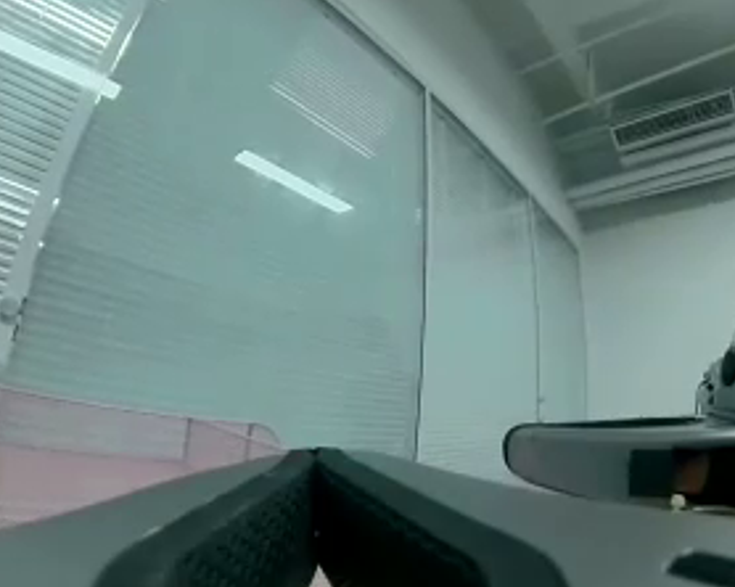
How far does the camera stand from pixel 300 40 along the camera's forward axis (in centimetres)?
102.5

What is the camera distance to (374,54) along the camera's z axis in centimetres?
128.3

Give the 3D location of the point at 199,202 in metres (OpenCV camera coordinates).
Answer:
(-0.346, -0.187, 0.764)

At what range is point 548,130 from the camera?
2.64 m

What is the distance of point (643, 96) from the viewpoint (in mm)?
2278

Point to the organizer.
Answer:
(91, 450)

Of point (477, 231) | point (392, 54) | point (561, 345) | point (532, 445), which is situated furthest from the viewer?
point (561, 345)

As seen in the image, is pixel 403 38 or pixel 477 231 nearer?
pixel 403 38

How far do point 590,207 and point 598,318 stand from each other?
77.5cm

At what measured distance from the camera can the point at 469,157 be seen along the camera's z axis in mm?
1712

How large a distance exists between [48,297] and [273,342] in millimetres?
469

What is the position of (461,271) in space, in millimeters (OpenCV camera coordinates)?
(356, -82, 1516)

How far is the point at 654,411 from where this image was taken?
7.478ft

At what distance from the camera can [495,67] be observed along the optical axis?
2.10 meters

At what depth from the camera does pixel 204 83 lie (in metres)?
0.79

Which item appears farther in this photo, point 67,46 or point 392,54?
point 392,54

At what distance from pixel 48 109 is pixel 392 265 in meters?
0.97

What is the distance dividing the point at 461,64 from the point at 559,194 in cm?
125.6
